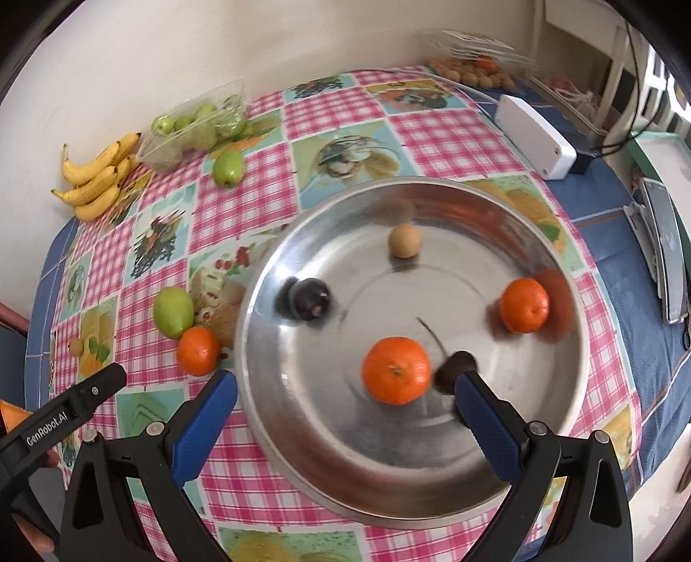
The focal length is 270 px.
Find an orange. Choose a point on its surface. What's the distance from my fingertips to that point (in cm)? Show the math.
Where the fingertips would meet: at (346, 370), depth ≈ 12.9 cm
Orange: at (397, 371), depth ≈ 13.4 cm
Ahead = object depth − fingertip depth = 13.4 − 12.9 = 0.5 cm
Right of the fingertips ≈ 2.7 cm
Down from the fingertips ≈ 0.3 cm
Total distance = √(ahead² + right² + down²) = √(0.5² + 2.7² + 0.3²) = 2.8 cm
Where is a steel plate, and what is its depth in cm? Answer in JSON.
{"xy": [394, 467], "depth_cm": 14.2}
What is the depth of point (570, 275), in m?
0.13
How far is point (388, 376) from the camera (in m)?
0.14
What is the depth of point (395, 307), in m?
0.18
